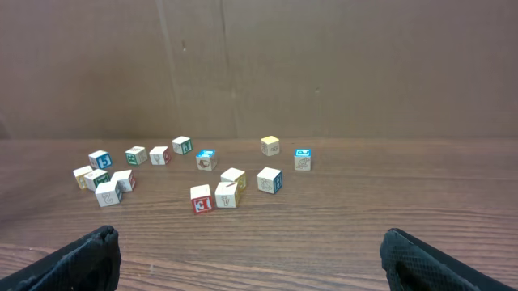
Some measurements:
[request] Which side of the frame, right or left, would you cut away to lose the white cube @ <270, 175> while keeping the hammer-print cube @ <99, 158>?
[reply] right
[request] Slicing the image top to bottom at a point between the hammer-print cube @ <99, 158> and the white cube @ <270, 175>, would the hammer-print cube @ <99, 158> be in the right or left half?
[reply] left
